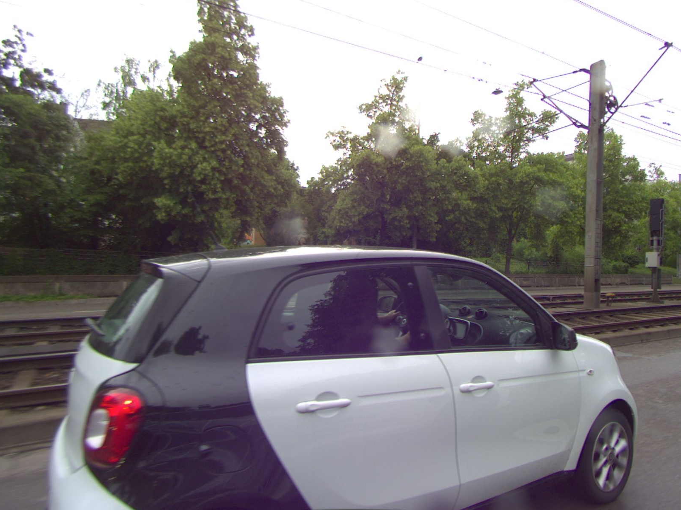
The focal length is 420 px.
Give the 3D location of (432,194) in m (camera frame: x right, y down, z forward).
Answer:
(6.00, -3.78, 27.13)

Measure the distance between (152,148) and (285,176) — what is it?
24.2ft

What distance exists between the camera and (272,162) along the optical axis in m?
21.7

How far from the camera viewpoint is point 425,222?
2335cm

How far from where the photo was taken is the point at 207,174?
17.0 metres

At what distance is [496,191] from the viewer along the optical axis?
26.9 metres

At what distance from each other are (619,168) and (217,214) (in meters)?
29.5

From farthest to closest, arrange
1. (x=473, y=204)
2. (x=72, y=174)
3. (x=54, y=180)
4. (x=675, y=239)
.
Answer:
(x=675, y=239) → (x=473, y=204) → (x=72, y=174) → (x=54, y=180)

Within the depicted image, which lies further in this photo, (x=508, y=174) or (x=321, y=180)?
(x=508, y=174)

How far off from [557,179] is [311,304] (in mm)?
27248

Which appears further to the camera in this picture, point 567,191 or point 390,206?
point 567,191

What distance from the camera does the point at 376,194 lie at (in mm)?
22028

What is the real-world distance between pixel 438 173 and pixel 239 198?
11.0 m

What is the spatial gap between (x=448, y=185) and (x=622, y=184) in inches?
709

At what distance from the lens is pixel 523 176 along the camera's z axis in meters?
25.2

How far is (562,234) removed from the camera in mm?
32229

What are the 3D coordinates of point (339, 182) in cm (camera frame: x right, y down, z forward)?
(-2, -405, 2437)

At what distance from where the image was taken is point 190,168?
17.3 meters

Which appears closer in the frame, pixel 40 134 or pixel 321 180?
pixel 40 134

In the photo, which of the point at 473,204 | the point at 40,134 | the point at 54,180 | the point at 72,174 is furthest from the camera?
the point at 473,204

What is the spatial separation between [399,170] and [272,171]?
6.56 metres

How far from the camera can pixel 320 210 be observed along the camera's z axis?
25.7 m

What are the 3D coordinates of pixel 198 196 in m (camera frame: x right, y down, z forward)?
(-6.10, -2.41, 18.38)
